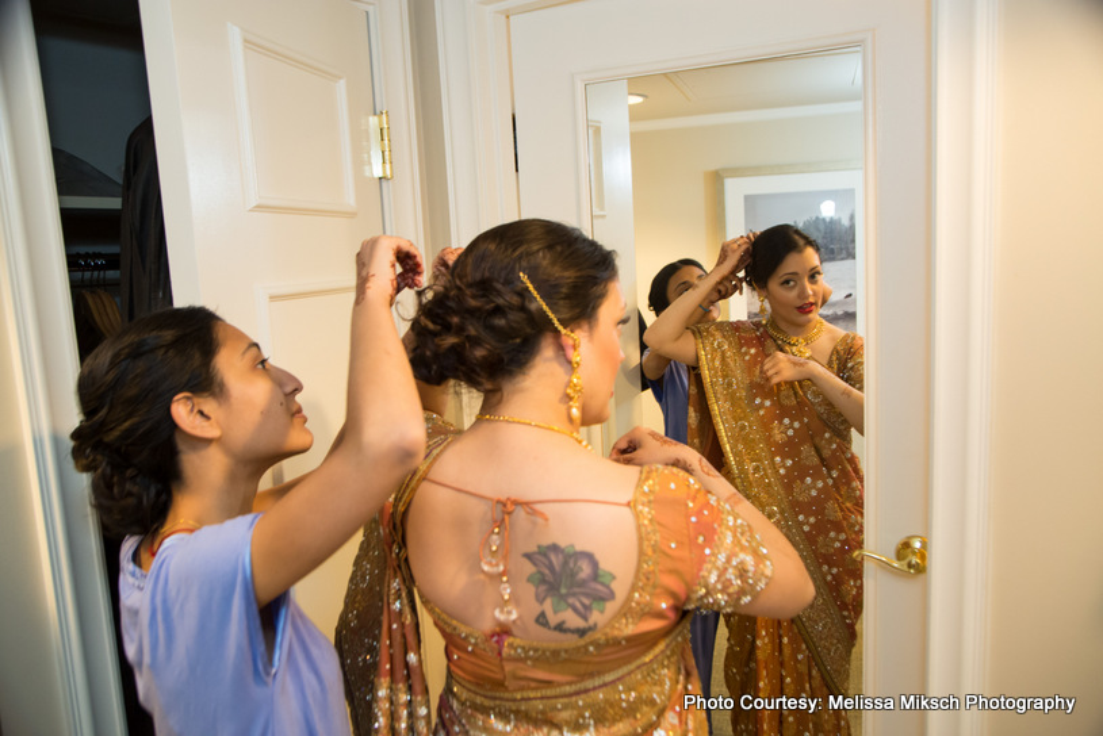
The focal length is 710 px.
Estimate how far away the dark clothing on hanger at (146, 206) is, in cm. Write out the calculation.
Endpoints: (140, 123), (149, 314)
Actual span ≈ 35.0 cm
Span in the image = sqrt((149 - 140)^2 + (314 - 123)^2) = 191 px
Distance = focal length * actual span / span in the image = 710 * 35.0 / 191 = 130.1 cm
